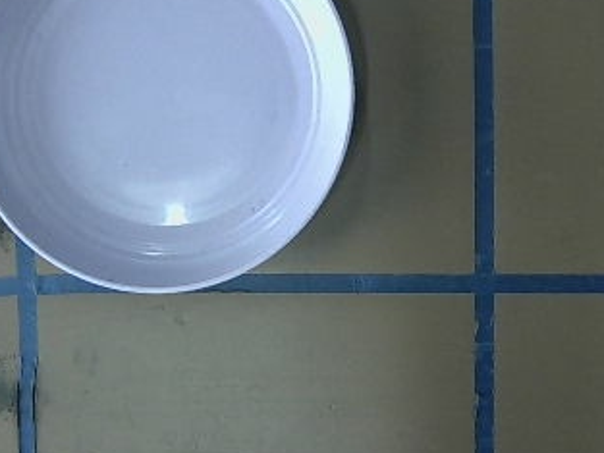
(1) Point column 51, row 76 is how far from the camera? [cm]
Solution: ~45.8 cm
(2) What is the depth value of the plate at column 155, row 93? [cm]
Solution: ~45.9 cm
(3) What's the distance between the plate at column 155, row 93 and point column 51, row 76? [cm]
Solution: ~5.5 cm
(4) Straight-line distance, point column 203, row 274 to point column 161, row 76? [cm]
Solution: ~10.5 cm
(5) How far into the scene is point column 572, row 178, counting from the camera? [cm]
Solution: ~45.2 cm
